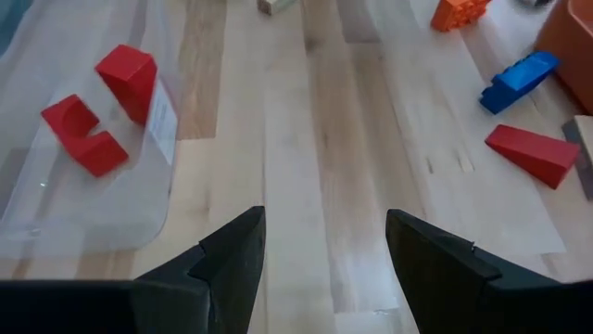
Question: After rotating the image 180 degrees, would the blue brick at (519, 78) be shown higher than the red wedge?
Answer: No

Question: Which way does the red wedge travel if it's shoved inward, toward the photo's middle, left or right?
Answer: Left

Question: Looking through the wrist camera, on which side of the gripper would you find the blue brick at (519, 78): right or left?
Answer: Right

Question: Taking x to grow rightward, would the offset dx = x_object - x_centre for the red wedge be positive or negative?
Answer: Positive

